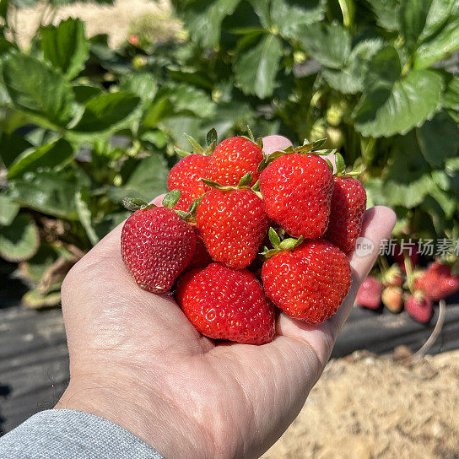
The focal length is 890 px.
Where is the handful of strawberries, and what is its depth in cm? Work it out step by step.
Pixel: (249, 236)
Edges: (122, 256), (360, 219)
Apparent size = sqrt((360 - 122)^2 + (256 - 219)^2) = 241 px
Physical size ≈ 8.3 cm
Depth = focal length * physical size / apparent size = 890 * 8.3 / 241 = 30.7 cm
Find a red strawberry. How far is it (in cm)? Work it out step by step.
Pixel: (227, 305)
Edges: (179, 279), (274, 329)
Apparent size = sqrt((274 - 179)^2 + (329 - 279)^2) = 107 px
Physical size ≈ 3.7 cm
Depth = focal length * physical size / apparent size = 890 * 3.7 / 107 = 30.8 cm
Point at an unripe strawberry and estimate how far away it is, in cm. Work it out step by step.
Pixel: (157, 245)
Edges: (153, 292), (165, 197)
Apparent size = sqrt((165 - 153)^2 + (292 - 197)^2) = 96 px
Physical size ≈ 3.2 cm
Depth = focal length * physical size / apparent size = 890 * 3.2 / 96 = 29.7 cm
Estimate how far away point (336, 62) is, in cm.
42.7
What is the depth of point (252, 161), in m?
0.318
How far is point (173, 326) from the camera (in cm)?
30.0
